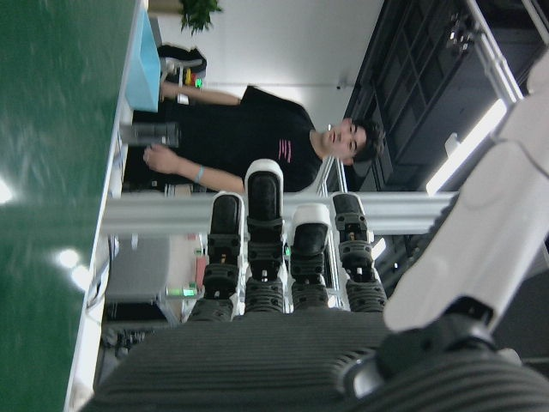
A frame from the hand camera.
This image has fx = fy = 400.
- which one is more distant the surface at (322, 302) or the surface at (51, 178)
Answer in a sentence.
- Out of the surface at (322, 302) and the surface at (51, 178), the one further from the camera is the surface at (51, 178).
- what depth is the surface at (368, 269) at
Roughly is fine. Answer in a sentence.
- The depth of the surface at (368, 269) is 19 cm.
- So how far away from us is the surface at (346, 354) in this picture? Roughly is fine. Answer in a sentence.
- The photo places the surface at (346, 354) at a depth of 8 cm.
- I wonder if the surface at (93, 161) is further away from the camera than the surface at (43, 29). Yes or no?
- yes
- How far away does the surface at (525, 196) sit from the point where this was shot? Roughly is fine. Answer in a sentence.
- Along the camera's viewing axis, the surface at (525, 196) is 8 cm out.
